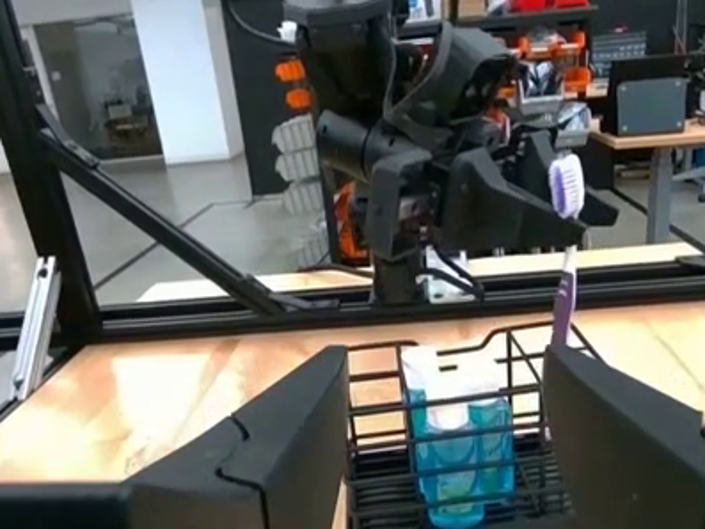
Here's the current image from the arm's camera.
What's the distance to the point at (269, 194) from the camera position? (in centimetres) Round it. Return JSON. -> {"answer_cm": 428}
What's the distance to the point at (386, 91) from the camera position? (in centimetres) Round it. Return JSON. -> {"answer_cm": 37}
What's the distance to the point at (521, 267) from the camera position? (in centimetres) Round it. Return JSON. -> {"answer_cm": 71}
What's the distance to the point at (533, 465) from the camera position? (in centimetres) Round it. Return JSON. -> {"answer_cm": 35}
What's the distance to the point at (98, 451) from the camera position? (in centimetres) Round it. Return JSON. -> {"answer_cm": 47}
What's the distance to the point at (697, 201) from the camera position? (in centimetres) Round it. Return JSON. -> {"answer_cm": 345}
